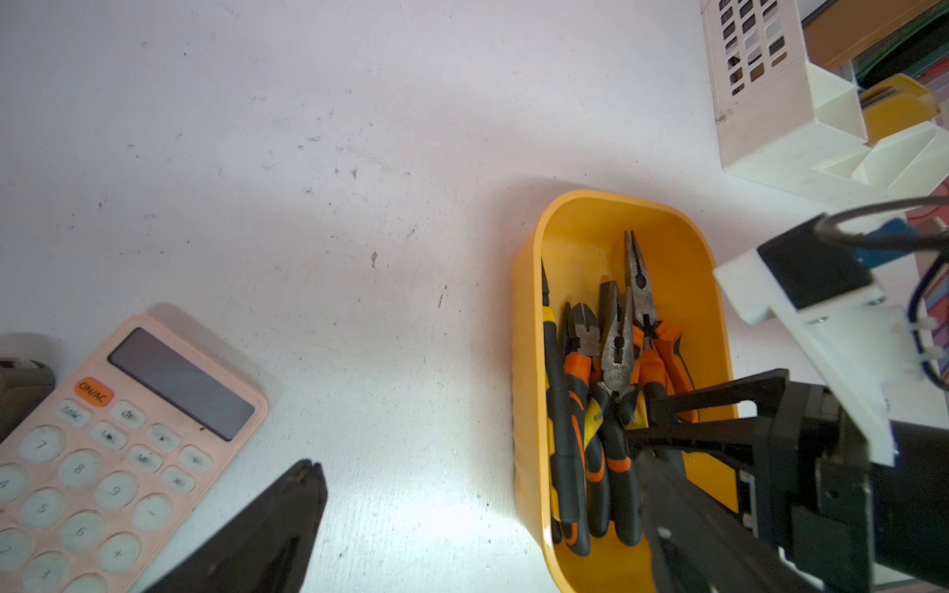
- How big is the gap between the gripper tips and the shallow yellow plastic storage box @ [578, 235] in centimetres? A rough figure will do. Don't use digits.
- twenty-three centimetres
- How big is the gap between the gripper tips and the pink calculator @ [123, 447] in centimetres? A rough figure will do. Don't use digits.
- twenty centimetres
